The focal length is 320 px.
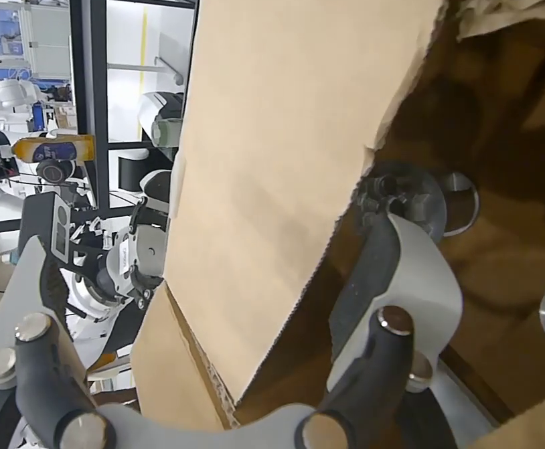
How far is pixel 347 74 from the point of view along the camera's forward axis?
90mm

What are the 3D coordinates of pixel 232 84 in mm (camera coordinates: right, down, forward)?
(-17, -58, 132)

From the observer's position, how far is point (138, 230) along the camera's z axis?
311mm

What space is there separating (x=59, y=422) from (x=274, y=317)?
102mm

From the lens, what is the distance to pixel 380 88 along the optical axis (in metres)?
0.084

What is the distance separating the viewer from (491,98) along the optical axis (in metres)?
0.196

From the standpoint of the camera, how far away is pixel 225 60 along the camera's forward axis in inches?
5.21

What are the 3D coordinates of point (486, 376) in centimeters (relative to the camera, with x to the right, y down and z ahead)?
(13.6, 9.8, 23.0)

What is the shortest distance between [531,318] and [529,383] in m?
0.039

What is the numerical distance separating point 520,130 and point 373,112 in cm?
15.1

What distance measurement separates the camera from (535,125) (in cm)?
18.3

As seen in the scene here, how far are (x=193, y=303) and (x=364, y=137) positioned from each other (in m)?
0.171

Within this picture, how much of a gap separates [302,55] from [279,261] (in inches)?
3.12

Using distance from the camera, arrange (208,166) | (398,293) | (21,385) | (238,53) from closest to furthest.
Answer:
(21,385)
(398,293)
(238,53)
(208,166)

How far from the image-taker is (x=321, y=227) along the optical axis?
4.50 inches

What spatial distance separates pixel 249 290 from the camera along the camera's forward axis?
0.161 m

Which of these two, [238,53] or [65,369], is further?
[238,53]

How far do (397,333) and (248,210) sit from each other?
0.275 ft

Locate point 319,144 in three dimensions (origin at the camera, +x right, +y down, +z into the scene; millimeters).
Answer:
(14, -24, 105)

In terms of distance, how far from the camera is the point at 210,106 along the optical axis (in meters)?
0.151

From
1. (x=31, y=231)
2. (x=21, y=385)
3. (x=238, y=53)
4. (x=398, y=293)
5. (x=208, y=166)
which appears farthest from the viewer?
(x=31, y=231)

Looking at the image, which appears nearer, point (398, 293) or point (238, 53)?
point (398, 293)

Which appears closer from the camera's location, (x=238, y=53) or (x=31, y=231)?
(x=238, y=53)
